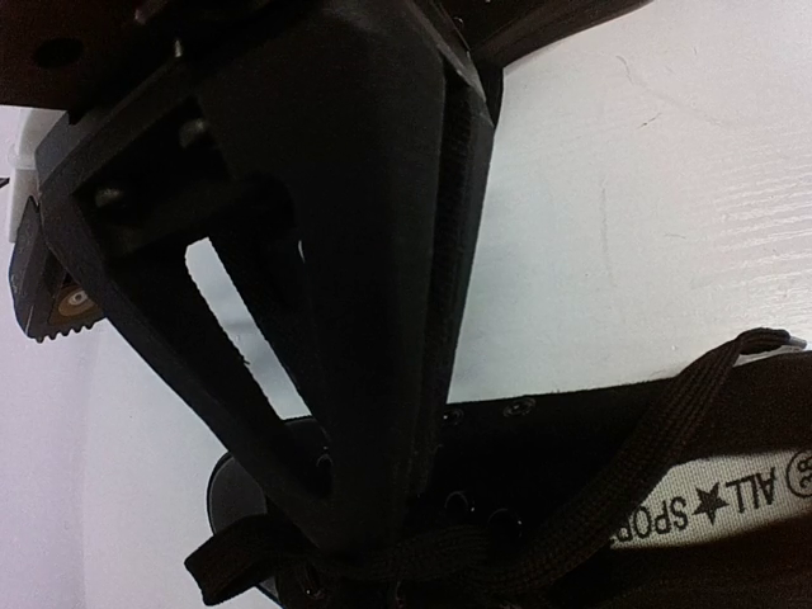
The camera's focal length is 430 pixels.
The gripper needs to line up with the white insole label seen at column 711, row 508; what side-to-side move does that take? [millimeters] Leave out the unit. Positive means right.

80

